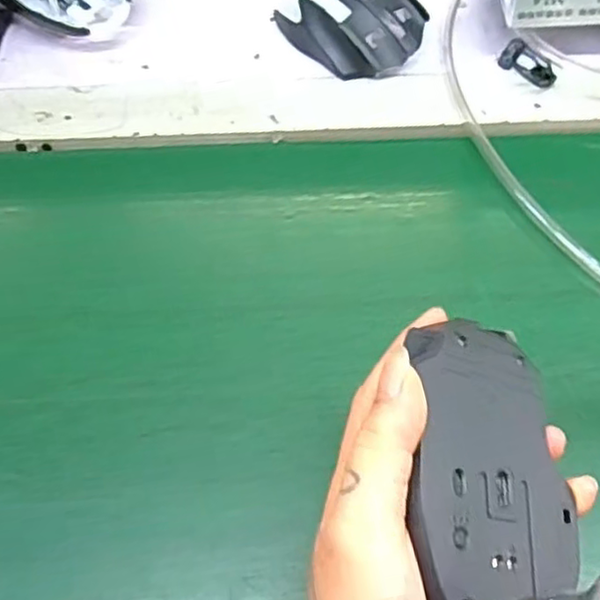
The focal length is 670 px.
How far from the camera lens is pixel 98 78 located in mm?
471

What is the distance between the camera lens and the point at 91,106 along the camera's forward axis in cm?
45.6

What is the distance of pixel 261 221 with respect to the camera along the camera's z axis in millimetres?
395

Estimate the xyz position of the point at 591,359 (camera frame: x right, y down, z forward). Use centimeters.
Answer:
(15.8, 3.2, 35.5)

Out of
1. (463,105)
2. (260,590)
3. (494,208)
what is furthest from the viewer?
(463,105)

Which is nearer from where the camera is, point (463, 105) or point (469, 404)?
point (469, 404)

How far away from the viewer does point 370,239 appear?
1.278ft

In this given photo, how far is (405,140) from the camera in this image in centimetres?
43.6

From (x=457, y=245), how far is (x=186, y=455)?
191mm

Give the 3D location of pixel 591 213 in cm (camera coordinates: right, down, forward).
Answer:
(18.0, -5.3, 40.8)

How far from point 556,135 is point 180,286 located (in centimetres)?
26.0

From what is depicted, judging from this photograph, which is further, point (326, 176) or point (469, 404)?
point (326, 176)

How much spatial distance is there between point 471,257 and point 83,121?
263 millimetres

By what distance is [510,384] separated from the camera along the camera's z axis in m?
0.249

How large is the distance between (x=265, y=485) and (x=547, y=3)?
0.350 m

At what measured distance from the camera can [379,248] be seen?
0.386 metres

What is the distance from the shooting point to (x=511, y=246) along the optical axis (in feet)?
1.270

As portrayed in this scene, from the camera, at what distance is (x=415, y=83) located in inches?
17.97

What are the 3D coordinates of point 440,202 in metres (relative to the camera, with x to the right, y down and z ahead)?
(0.084, -0.058, 0.401)

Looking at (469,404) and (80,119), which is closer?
(469,404)

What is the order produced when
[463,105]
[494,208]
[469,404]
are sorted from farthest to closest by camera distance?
1. [463,105]
2. [494,208]
3. [469,404]

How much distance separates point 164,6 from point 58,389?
0.307 m

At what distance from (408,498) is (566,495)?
0.073 meters
